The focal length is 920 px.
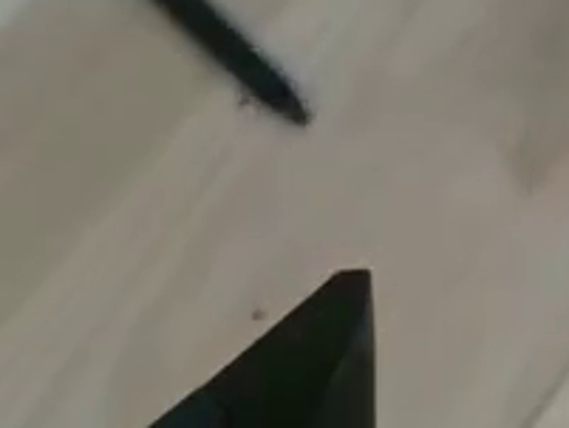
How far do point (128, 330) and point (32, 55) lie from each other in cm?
7.1

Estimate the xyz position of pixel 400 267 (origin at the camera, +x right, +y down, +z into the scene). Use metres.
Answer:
(0.033, 0.015, 0.260)

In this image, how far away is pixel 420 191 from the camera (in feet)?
0.849

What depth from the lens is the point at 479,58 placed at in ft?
0.850

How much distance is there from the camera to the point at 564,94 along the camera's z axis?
0.878 feet

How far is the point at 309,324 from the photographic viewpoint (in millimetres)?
91

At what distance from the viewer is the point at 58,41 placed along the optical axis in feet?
0.745

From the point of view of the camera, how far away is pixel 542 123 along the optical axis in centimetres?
26.7

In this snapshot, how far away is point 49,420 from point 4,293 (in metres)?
0.033

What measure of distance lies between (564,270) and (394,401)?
66 millimetres

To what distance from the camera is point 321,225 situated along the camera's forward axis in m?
0.252

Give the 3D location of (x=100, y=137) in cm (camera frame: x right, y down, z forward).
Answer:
(-4.4, -1.9, 23.2)

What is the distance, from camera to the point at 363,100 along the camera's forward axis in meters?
0.251

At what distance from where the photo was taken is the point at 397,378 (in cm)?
26.3

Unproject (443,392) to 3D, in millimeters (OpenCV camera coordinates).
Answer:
(47, 51, 267)

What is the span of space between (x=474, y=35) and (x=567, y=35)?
0.104 feet

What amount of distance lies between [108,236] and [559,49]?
140mm
